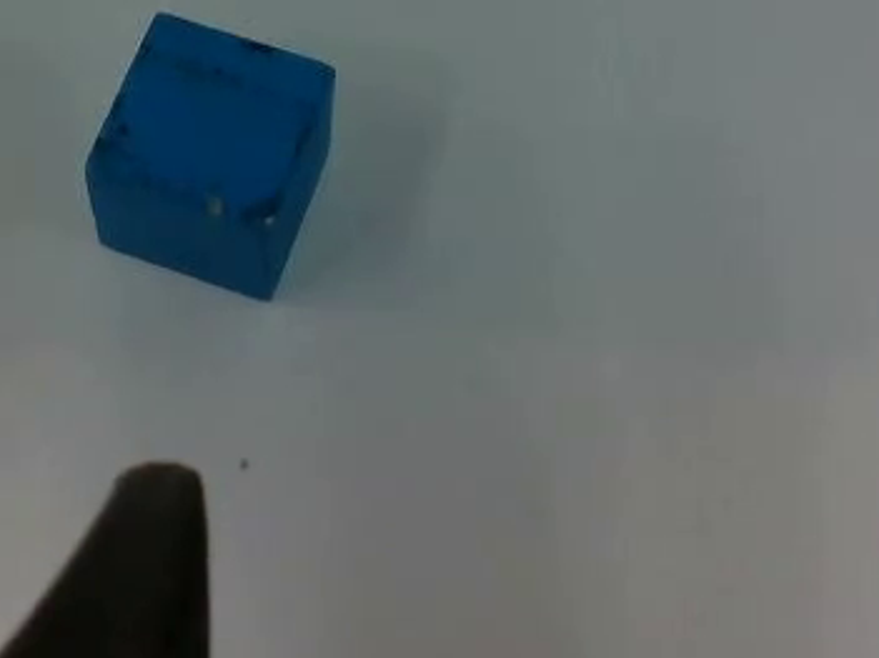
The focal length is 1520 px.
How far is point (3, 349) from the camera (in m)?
0.41
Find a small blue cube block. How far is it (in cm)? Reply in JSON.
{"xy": [206, 161], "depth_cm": 37.5}
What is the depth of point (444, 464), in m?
0.39
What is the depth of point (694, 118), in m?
0.44
